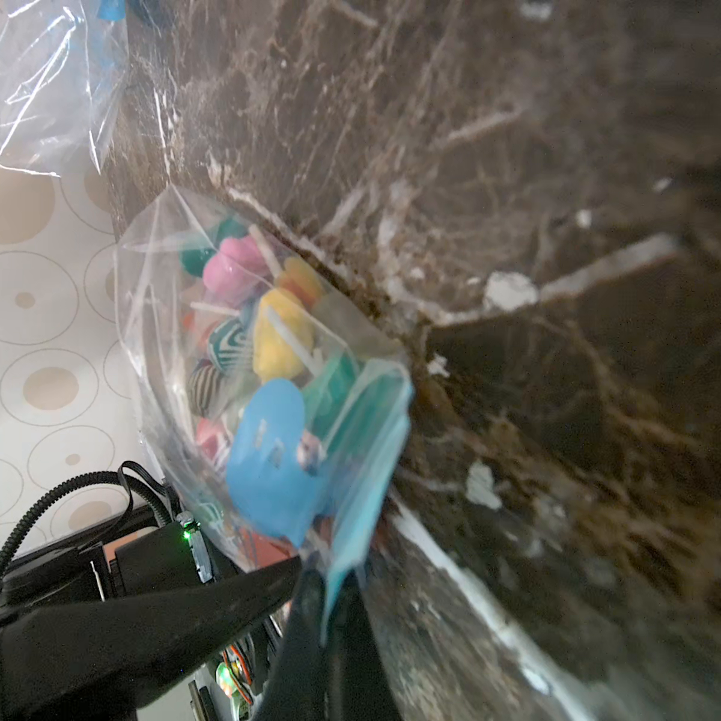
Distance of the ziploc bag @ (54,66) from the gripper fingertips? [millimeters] 261
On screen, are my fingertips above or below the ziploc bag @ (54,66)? below
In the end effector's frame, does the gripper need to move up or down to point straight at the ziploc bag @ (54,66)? up
